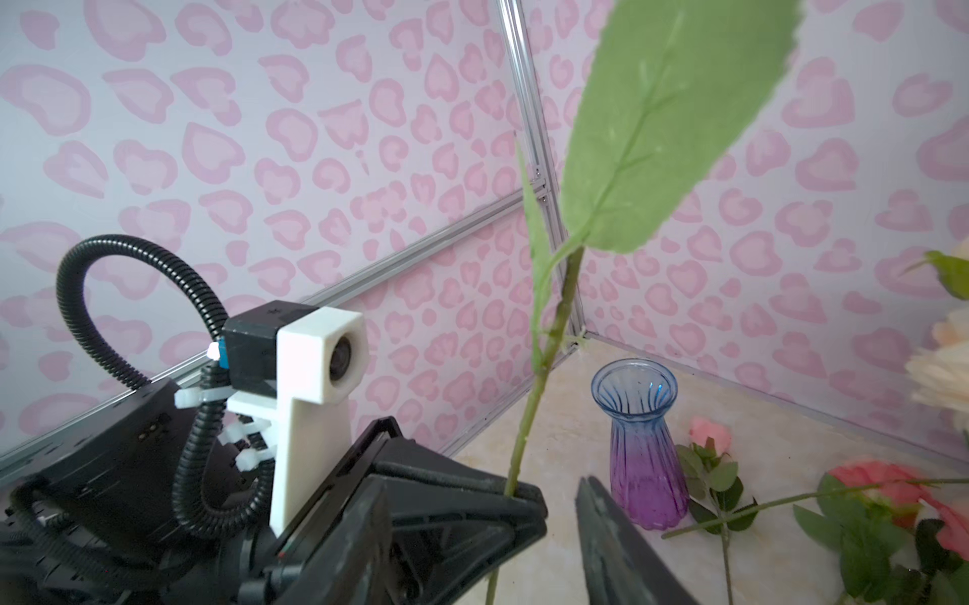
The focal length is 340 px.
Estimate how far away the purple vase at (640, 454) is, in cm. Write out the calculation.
Actual span ≈ 22.8 cm
Endpoints: (631, 359), (648, 529)
Span in the image = √((648 − 631)² + (529 − 359)²) = 171 px
Distance from the camera = focal length × actual span / span in the image = 340 × 22.8 / 171 = 45.3 cm
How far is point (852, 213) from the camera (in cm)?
43.3
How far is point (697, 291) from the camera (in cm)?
64.5
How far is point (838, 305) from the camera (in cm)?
48.5
